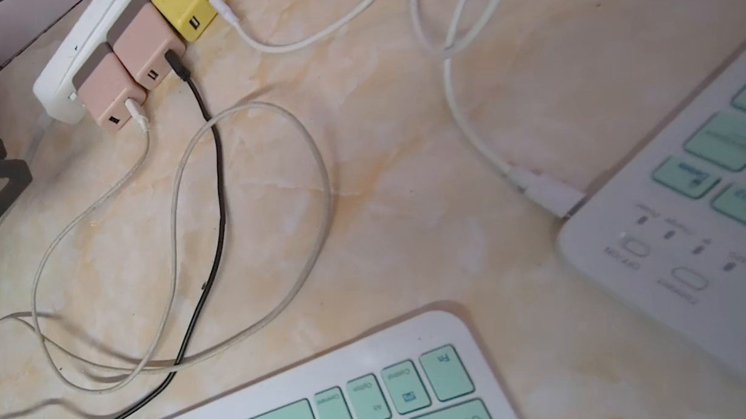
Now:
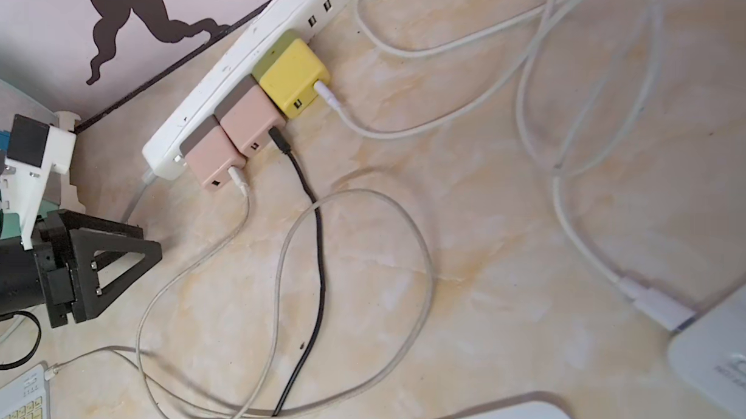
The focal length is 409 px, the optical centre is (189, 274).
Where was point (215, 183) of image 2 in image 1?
[113, 120]
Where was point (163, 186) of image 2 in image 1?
[65, 132]
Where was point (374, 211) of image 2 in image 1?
[274, 131]
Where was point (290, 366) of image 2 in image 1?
[191, 309]
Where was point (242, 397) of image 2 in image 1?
[144, 349]
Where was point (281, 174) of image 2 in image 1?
[183, 105]
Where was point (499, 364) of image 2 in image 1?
[396, 278]
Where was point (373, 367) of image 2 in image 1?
[273, 298]
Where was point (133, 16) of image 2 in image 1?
out of view
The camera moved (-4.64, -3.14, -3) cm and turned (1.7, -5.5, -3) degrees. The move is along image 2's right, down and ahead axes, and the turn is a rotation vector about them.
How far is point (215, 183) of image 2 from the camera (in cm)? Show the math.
Same point in image 1: (113, 120)
Lens distortion: small, but non-square pixels can throw off triangulation
Depth by eye ~ 36.7 cm
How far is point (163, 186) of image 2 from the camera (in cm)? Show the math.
Same point in image 1: (65, 132)
Lens distortion: small, but non-square pixels can throw off triangulation
Depth by eye ~ 43.0 cm
